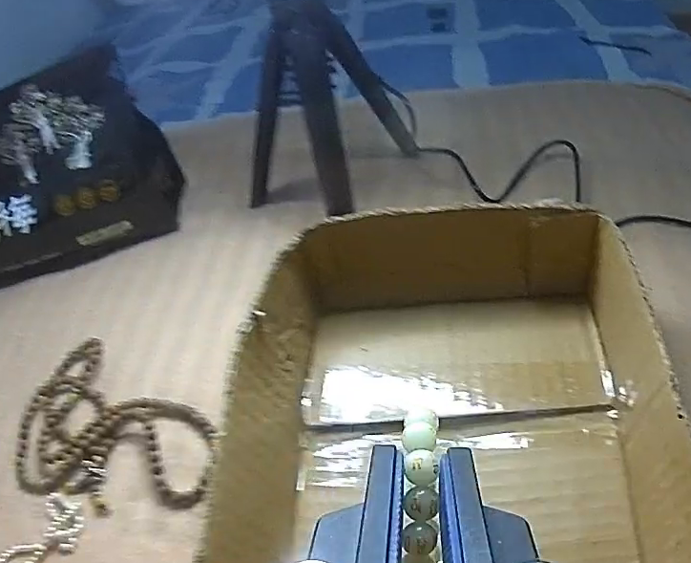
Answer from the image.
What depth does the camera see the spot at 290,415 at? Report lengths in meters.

0.279 m.

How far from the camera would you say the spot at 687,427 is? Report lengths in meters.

0.183 m.

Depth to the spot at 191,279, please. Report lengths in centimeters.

40.0 cm.

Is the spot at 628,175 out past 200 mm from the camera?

Yep.

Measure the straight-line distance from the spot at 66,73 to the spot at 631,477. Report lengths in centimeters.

42.9 cm.

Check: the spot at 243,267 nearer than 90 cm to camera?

Yep.

